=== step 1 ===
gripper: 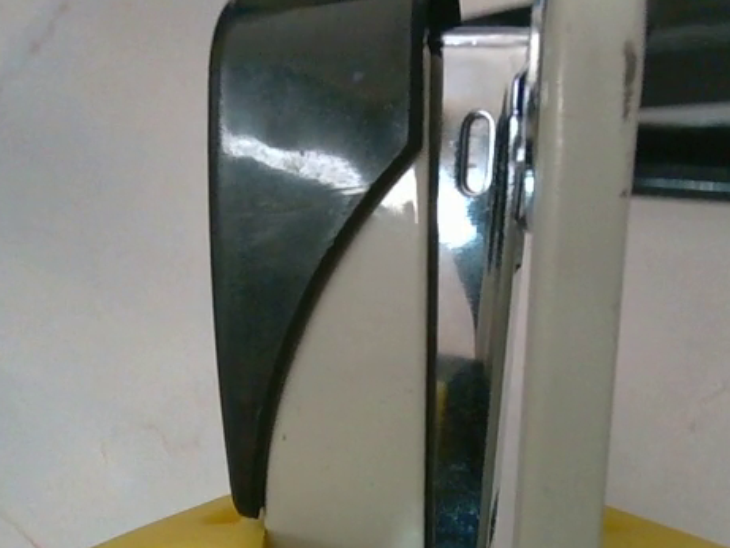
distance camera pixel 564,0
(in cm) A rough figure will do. 5 cm
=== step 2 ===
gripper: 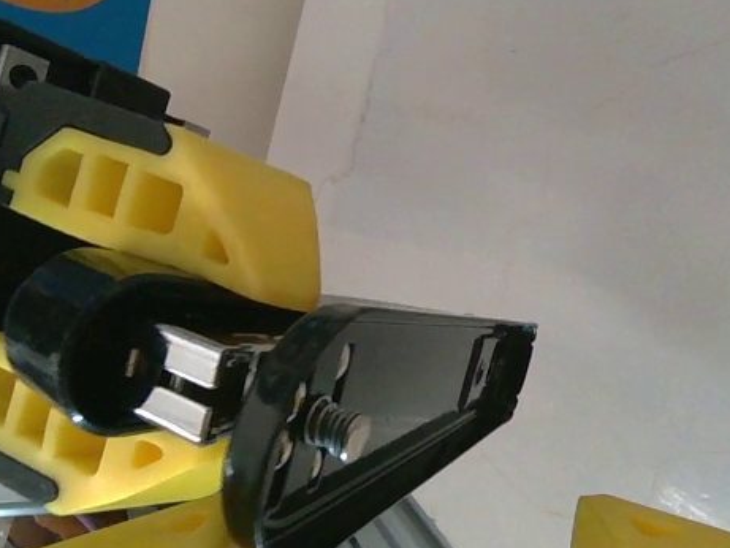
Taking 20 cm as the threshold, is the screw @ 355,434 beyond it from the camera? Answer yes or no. no
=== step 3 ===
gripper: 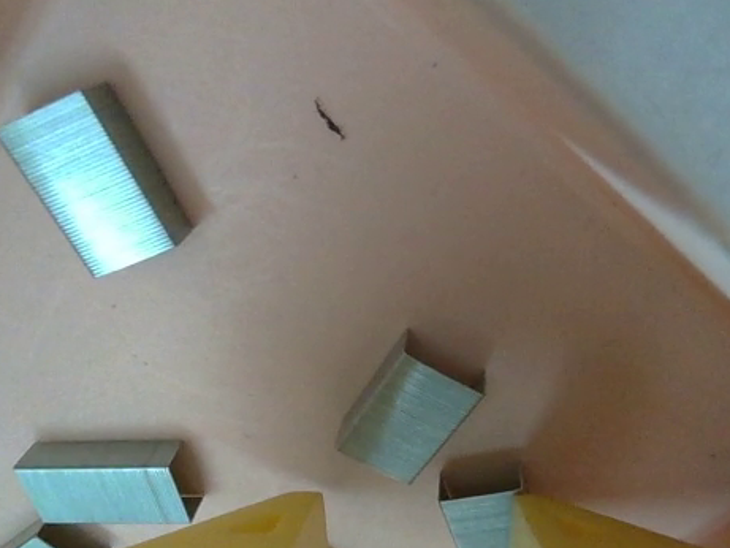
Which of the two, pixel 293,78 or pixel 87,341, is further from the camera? pixel 87,341
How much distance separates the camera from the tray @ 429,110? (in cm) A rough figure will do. 7 cm
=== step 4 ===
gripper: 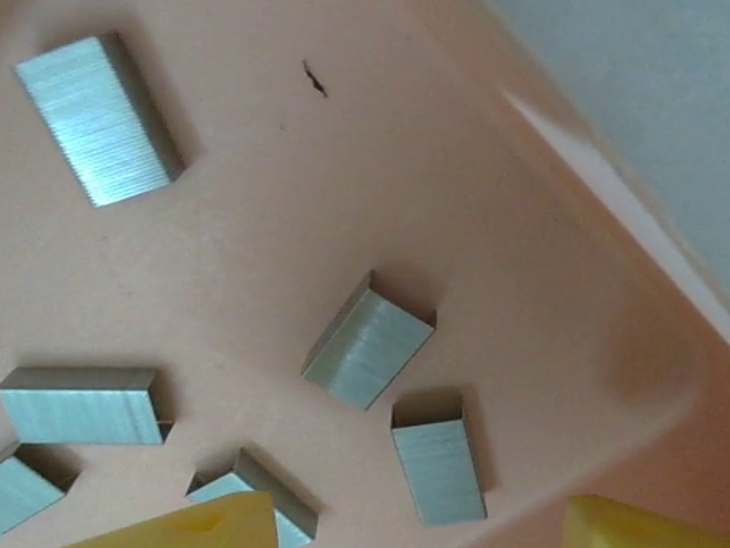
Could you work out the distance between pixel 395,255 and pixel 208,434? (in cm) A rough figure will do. 5 cm
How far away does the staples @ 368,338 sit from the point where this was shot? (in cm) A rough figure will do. 9 cm
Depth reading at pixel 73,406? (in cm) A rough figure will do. 11 cm
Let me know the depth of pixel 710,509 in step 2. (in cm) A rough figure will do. 20 cm
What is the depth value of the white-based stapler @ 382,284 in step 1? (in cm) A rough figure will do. 6 cm
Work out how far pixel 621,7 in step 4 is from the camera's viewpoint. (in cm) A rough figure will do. 7 cm
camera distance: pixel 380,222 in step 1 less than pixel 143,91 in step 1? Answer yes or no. yes
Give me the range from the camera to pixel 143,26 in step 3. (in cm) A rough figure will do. 7 cm
